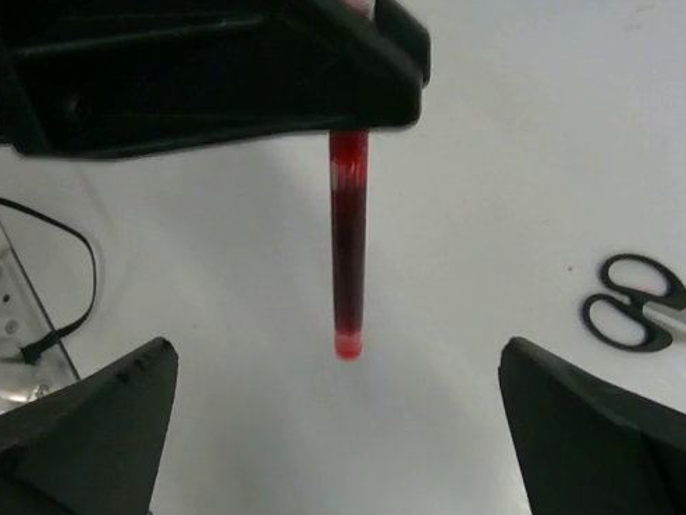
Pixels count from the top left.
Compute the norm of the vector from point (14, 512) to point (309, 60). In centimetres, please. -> Around 8.9 cm.
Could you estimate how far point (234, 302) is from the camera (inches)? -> It's 15.0 in away.
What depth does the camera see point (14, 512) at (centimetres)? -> Maybe 7.5 cm.
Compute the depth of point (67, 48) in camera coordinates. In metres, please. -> Roughly 0.108 m.
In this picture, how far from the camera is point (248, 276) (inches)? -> Around 15.2 in.
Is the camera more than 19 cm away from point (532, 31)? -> Yes.
